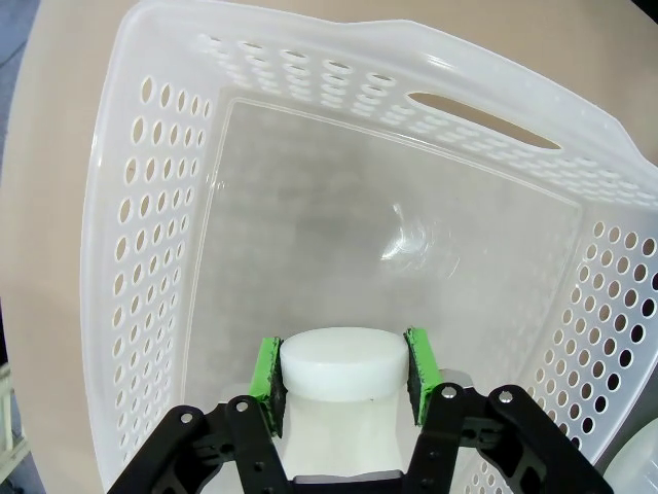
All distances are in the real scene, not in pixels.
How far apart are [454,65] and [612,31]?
16.5cm

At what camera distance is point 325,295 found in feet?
0.569

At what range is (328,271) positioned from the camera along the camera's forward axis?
6.72 inches

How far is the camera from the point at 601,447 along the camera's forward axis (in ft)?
0.384

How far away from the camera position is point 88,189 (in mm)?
84

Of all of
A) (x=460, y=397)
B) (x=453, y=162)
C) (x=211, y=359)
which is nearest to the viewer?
(x=460, y=397)

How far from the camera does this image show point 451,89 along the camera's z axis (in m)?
0.086

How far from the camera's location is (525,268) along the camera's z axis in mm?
171

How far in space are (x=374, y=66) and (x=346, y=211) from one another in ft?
0.274

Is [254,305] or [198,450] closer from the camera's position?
[198,450]

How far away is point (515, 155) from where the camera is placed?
0.131 meters

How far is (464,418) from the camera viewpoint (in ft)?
0.312

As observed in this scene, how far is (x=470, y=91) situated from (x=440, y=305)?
0.114m

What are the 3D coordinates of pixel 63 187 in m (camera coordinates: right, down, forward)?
(-0.138, -0.033, 0.158)

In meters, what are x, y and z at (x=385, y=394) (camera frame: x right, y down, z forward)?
(0.021, 0.053, 0.132)

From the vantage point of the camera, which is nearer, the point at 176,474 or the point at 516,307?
the point at 176,474

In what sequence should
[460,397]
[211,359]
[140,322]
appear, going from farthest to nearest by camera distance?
[211,359] > [140,322] > [460,397]

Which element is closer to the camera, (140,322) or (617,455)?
(140,322)

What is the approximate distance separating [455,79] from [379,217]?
88 millimetres

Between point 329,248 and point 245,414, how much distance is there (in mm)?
86

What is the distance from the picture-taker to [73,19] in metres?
0.136

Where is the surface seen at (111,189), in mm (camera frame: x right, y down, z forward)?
(-61, -17, 91)

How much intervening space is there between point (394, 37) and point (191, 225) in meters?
0.119
